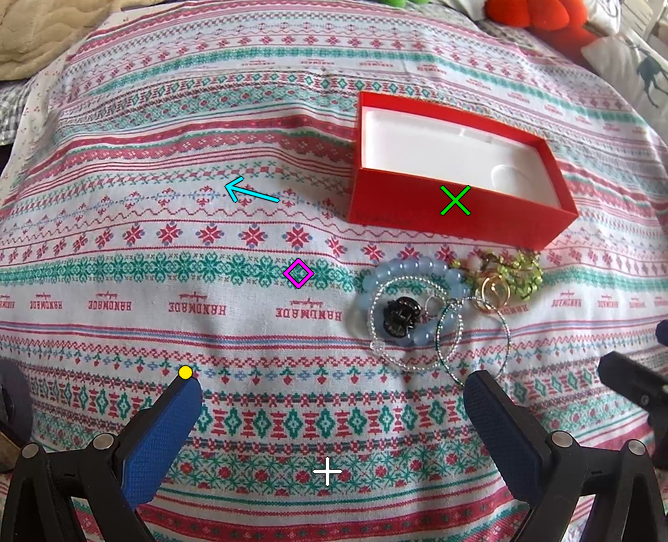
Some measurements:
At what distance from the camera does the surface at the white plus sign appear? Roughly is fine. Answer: Its depth is about 0.14 m.
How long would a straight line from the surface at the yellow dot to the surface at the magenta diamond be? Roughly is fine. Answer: Roughly 0.09 m.
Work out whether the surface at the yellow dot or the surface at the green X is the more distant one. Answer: That's the surface at the green X.
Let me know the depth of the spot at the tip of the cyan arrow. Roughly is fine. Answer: The spot at the tip of the cyan arrow sits about 0.20 m away.
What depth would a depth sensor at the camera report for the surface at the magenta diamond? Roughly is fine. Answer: About 0.19 m from the camera.
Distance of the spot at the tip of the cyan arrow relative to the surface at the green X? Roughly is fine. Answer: I'd say 0.16 m.
